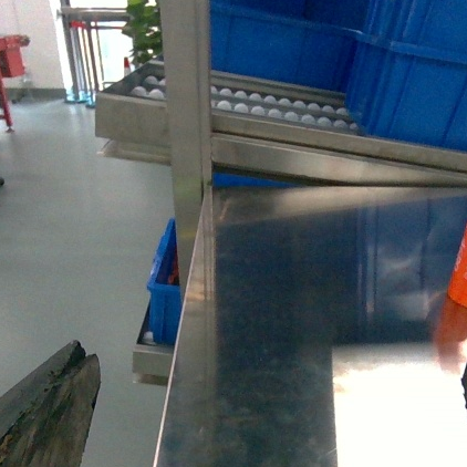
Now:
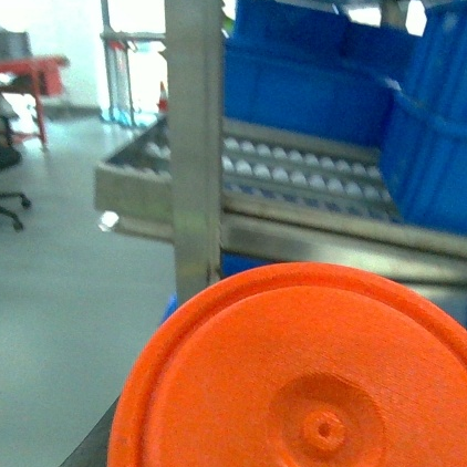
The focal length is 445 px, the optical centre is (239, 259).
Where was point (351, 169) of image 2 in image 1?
[320, 108]
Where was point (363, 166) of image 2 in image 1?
[330, 106]
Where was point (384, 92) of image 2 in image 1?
[347, 37]
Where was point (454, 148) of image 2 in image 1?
[409, 67]
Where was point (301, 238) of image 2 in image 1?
[281, 149]
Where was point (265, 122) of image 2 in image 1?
[238, 71]
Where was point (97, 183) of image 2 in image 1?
[97, 108]
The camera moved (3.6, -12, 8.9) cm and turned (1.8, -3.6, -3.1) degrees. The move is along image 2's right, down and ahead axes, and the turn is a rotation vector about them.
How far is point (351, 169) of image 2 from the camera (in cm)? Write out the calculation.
Same point in image 1: (320, 108)
Lens distortion: small
With the camera's turn undone = (320, 108) rotated by (-1.8, 3.6, 3.1) degrees = (356, 127)
Parallax in y = 127 − 169 = -42 px
Pixels from centre = 127 − 259 = -132 px
Depth = (focal length × move down − pixels from centre × move ahead) / parallax = (445 × (-12) − (-132) × 8.9) / (-42) = (-5340 − (-1174.8)) / (-42) = -4165.2 / (-42) = 99.2 cm
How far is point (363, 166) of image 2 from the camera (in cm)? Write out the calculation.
Same point in image 1: (330, 106)
Lens distortion: small
With the camera's turn undone = (330, 106) rotated by (-1.8, 3.6, 3.1) degrees = (366, 125)
Parallax in y = 125 − 166 = -41 px
Pixels from centre = 125 − 259 = -134 px
Depth = (focal length × move down − pixels from centre × move ahead) / parallax = (445 × (-12) − (-134) × 8.9) / (-41) = (-5340 − (-1192.6)) / (-41) = -4147.4 / (-41) = 101.2 cm
